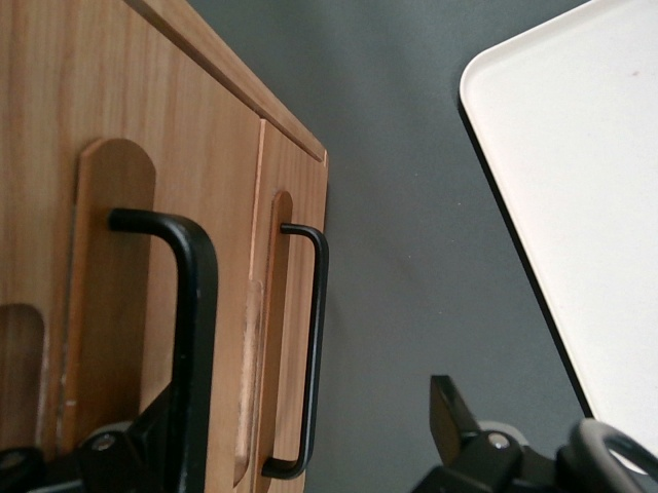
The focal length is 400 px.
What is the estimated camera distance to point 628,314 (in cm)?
32.9

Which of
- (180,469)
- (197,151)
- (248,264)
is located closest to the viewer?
(180,469)

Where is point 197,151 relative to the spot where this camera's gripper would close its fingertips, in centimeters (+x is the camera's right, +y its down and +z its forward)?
(-4.7, -9.4, 1.1)

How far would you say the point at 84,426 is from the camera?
112 millimetres

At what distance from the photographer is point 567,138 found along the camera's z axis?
1.112 ft

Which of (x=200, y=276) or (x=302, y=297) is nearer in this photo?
(x=200, y=276)

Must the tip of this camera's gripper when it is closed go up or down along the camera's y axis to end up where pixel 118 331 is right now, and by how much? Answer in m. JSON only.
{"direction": "up", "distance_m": 0.027}

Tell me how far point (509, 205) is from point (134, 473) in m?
0.341

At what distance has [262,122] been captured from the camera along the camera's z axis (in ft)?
0.749

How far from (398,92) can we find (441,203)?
0.369 feet

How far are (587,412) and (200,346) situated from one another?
0.358 metres

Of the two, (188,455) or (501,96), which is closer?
(188,455)

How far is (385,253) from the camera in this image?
1.233 ft

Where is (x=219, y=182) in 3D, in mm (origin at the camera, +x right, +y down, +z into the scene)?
(-54, -31, 187)

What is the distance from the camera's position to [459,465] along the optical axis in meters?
0.087

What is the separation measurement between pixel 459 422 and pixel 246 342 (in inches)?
5.98

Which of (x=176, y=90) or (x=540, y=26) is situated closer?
(x=176, y=90)

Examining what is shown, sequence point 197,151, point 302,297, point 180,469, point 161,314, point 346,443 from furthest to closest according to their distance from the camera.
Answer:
point 346,443 → point 302,297 → point 197,151 → point 161,314 → point 180,469

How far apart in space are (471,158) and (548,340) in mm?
174

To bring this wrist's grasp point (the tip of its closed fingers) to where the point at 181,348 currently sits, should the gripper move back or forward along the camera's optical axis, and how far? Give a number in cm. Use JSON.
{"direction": "back", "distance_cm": 4.4}

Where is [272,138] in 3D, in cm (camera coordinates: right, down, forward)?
(-3.7, -6.7, 24.3)

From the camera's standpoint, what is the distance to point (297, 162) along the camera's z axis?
0.291m

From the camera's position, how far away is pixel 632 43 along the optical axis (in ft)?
1.074

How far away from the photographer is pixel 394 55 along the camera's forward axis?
372 millimetres

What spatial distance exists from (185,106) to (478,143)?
278 millimetres

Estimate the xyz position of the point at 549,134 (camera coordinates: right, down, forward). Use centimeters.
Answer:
(18.7, -9.8, 34.2)

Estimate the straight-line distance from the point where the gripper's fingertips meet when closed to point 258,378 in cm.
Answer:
11.0
